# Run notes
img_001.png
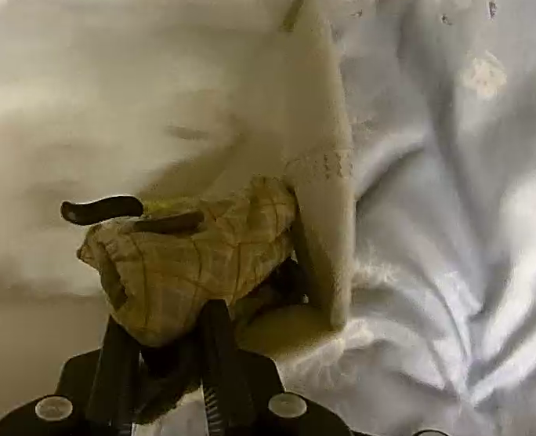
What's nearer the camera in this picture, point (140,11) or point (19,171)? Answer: Point (140,11).
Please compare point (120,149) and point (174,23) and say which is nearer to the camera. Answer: Point (174,23).
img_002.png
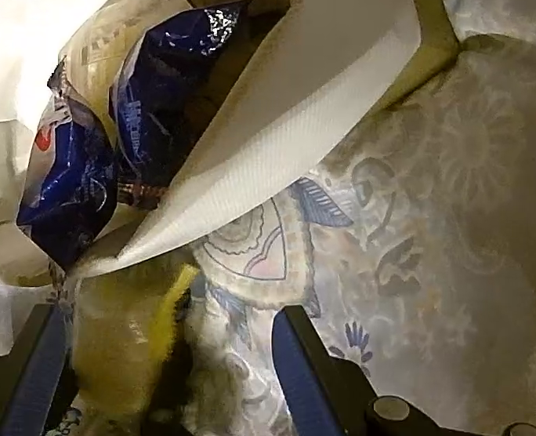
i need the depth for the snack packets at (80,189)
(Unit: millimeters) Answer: 143 mm.
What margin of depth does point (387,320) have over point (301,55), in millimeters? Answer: 45 mm.
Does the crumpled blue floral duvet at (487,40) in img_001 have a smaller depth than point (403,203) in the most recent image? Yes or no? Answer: No.
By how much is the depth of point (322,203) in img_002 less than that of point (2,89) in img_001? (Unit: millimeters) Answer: 28 mm.
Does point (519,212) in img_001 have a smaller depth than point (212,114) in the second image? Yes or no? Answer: No.
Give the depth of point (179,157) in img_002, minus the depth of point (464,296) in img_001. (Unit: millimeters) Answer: -59 mm.
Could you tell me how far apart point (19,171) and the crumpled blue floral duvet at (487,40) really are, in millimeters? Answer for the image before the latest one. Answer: 236 mm.
